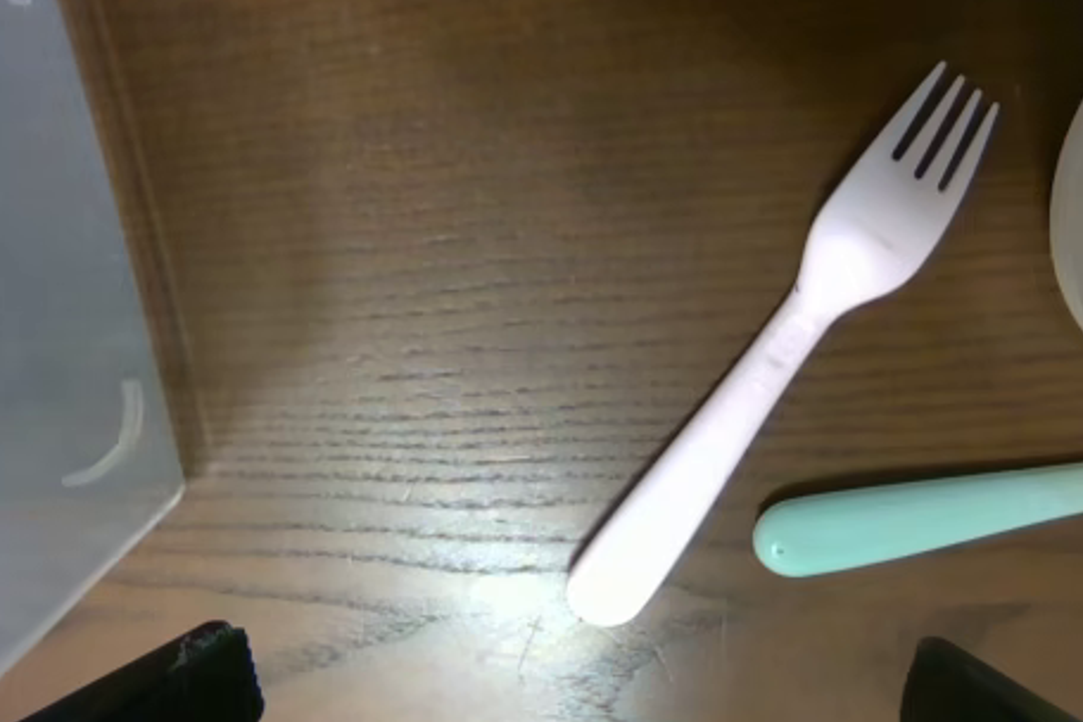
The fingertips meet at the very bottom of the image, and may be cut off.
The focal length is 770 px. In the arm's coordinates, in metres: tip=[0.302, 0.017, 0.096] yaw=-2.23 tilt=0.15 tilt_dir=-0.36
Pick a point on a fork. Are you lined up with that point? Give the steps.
Fork: at (889, 212)
Going straight down, the gripper lands at: (588, 427)
Offset right in the image ≈ 0.066 m
Offset up in the image ≈ 0.055 m
Image right, in the arm's axes = (cos(yaw), sin(yaw)) = (cos(-2.23), sin(-2.23)) = (-0.612, -0.790)
Image up, in the arm's axes = (-sin(yaw), cos(yaw)) = (0.790, -0.612)
Move = offset right × image right + offset up × image up = 0.066 × (-0.612, -0.790) + 0.055 × (0.790, -0.612) = (0.003, -0.086) m
Goal = tip + move = (0.302, 0.017) + (0.003, -0.086) = (0.305, -0.069) m
Distance to move = √(0.003² + (-0.086)²) = 0.086 m
Lined up (within 0.02 m)? 0.086 ≥ 0.02, so no
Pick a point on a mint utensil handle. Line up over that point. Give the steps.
Mint utensil handle: at (830, 533)
Going straight down, the gripper lands at: (588, 427)
Offset right in the image ≈ 0.064 m
Offset up in the image ≈ -0.027 m
Image right, in the arm's axes = (cos(yaw), sin(yaw)) = (cos(-2.23), sin(-2.23)) = (-0.612, -0.790)
Image up, in the arm's axes = (-sin(yaw), cos(yaw)) = (0.790, -0.612)
Move = offset right × image right + offset up × image up = 0.064 × (-0.612, -0.790) + (-0.027) × (0.790, -0.612) = (-0.060, -0.034) m
Goal = tip + move = (0.302, 0.017) + (-0.060, -0.034) = (0.242, -0.017) m
Distance to move = √((-0.060)² + (-0.034)²) = 0.069 m
Lined up before the move (within 0.02 m)? 0.069 ≥ 0.02, so no
